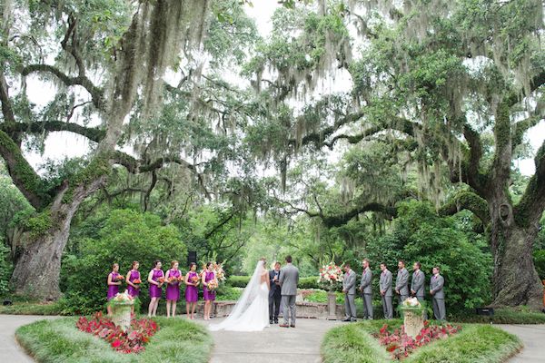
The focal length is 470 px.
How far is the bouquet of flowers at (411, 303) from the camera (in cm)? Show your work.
Endpoints: (401, 304), (420, 304)
Physical span ≈ 30.5 cm
Span in pixels = 420 - 401 = 19 px
Depth = focal length · physical span / span in pixels = 470 · 30.5 / 19 = 754.5 cm
